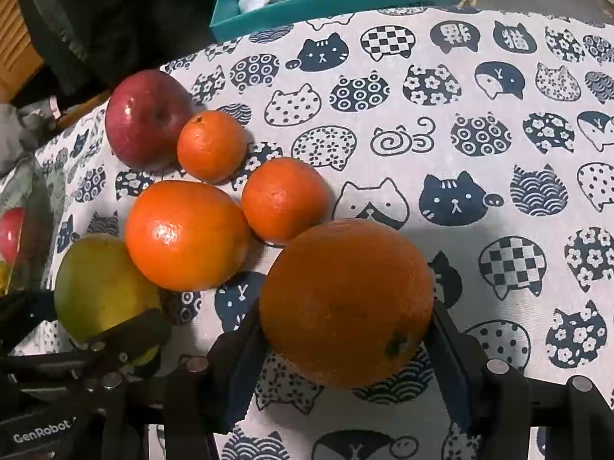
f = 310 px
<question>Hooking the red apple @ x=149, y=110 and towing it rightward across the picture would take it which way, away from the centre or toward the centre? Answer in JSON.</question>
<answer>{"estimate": "toward the centre"}</answer>
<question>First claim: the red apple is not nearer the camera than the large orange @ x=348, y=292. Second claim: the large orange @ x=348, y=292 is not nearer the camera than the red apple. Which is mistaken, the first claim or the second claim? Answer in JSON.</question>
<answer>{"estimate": "the second claim"}</answer>
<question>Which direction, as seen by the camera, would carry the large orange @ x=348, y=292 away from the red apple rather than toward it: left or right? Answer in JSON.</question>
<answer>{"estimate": "right"}</answer>
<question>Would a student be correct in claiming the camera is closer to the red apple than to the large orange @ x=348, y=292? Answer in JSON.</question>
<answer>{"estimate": "no"}</answer>
